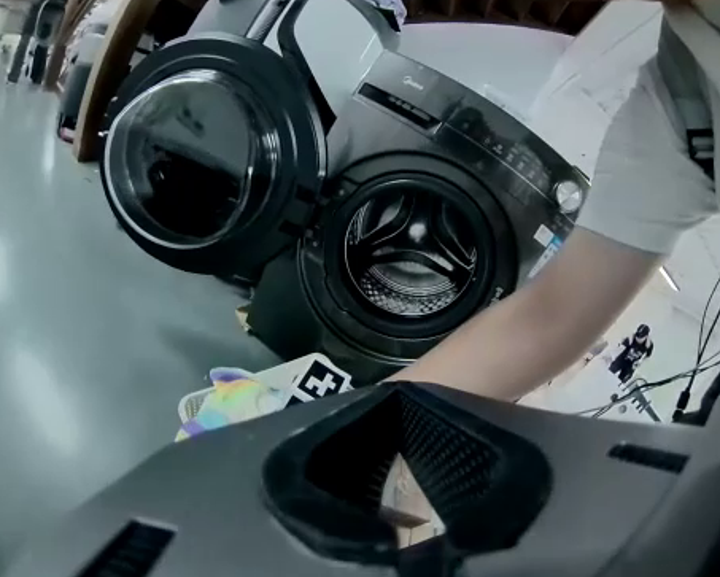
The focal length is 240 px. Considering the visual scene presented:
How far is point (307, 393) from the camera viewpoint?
0.995 feet

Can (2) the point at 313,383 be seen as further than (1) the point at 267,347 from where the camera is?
No

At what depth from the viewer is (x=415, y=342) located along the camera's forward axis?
1.923 feet

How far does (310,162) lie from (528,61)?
214.1cm

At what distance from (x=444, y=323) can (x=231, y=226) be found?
489 mm

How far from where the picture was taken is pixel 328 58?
0.505m

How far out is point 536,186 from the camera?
0.371m

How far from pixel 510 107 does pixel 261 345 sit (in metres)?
0.978

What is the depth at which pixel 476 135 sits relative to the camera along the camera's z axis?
37.0 centimetres

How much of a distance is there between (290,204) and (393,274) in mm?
628

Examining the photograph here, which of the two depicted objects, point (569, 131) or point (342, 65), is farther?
point (569, 131)

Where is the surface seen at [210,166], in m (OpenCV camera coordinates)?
(-0.235, -0.180, 0.315)

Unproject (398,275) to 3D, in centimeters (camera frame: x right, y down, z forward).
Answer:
(16.0, -5.2, 100.2)

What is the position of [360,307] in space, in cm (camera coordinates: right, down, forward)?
(0.0, 4.8, 60.1)

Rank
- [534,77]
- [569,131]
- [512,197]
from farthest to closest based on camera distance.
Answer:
1. [569,131]
2. [534,77]
3. [512,197]

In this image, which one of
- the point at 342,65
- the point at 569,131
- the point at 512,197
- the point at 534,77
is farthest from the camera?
the point at 569,131

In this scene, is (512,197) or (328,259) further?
(328,259)

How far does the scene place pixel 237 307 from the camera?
802 millimetres

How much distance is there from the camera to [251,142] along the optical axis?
32.0cm

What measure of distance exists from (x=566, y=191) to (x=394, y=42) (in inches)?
31.05

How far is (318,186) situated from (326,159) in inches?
2.26

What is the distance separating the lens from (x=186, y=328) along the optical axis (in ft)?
2.078

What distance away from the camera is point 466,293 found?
517 millimetres
